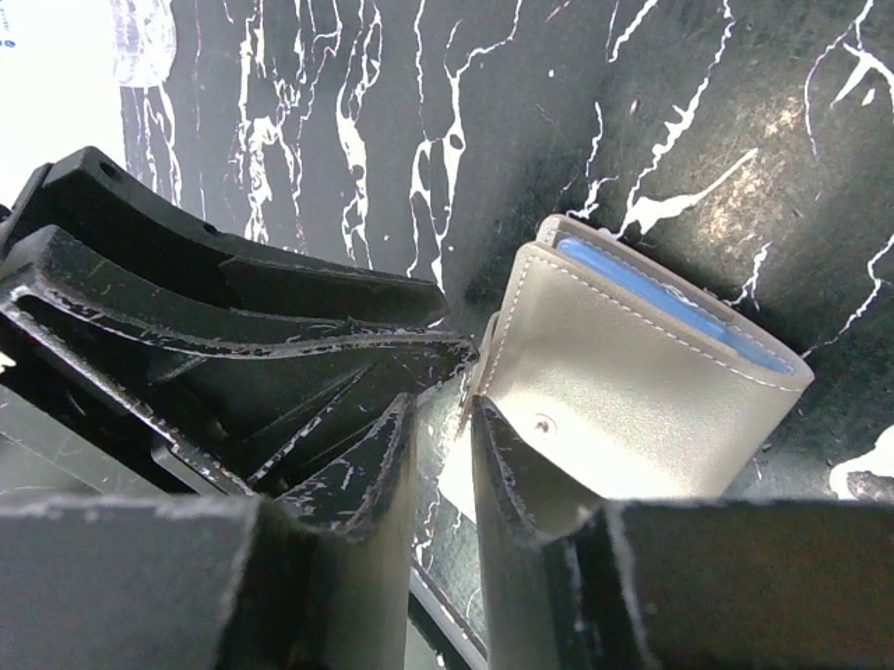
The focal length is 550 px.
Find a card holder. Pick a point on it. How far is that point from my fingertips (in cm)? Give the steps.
Where the fingertips would meet: pixel (446, 412), depth ≈ 14.9 cm
Card holder: pixel (629, 376), depth ≈ 13.6 cm
Ahead = object depth - fingertip depth = 13.6 - 14.9 = -1.3 cm
Right of the fingertips ≈ 4.6 cm
Down from the fingertips ≈ -1.1 cm
Distance = √(ahead² + right² + down²) = √((-1.3)² + 4.6² + (-1.1)²) = 4.9 cm
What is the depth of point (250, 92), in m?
0.285
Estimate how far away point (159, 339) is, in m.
0.117
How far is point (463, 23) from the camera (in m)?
0.175
